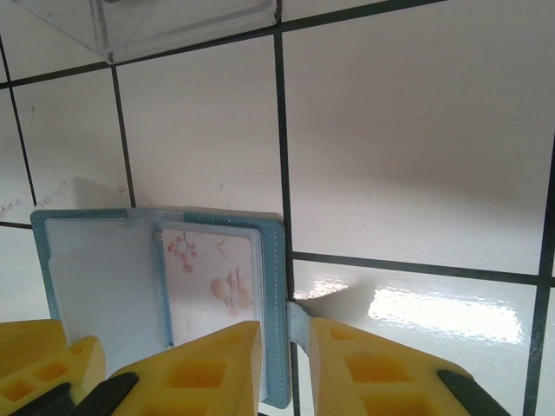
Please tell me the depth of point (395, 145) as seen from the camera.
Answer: About 5.2 in from the camera.
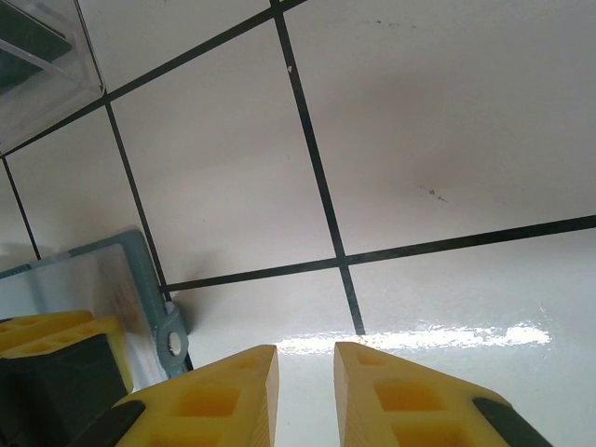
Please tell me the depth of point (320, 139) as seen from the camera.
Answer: About 5.6 in from the camera.
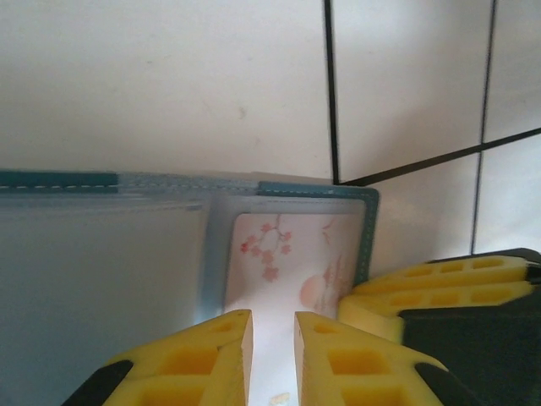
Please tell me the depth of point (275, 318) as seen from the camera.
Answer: About 4.8 in from the camera.
